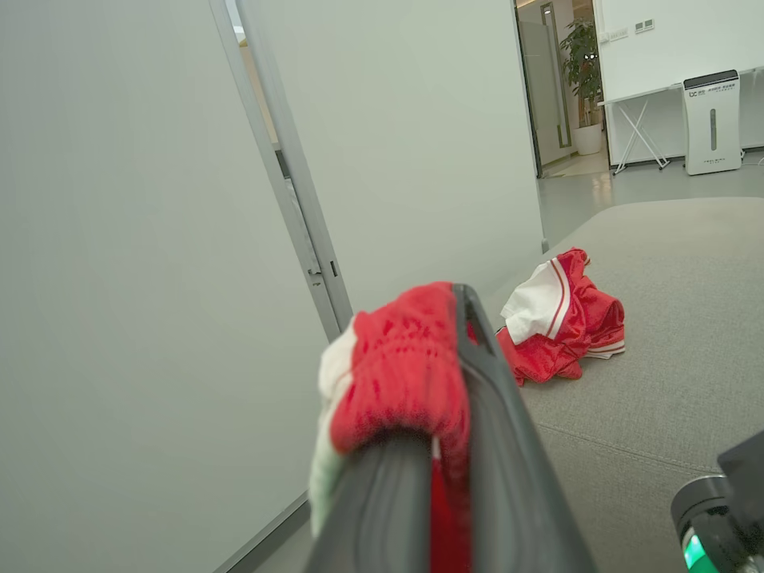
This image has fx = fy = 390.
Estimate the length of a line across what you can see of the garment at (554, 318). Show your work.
Actual size ~ 14.2 cm
Endpoints: (530, 276), (578, 359)
Apparent size = sqrt((578 - 530)**2 + (359 - 276)**2) = 96 px
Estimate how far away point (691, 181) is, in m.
2.700
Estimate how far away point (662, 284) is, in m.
0.664
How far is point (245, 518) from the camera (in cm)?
72.0
